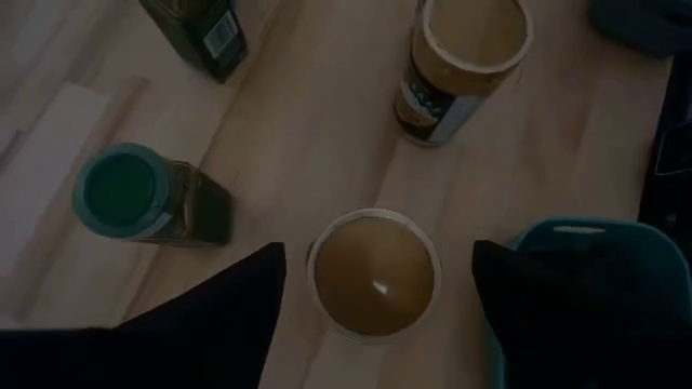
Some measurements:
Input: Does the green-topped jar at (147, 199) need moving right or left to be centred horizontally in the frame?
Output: right
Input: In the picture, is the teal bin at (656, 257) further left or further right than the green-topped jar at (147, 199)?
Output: right
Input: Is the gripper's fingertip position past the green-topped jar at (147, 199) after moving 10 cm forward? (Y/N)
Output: Y
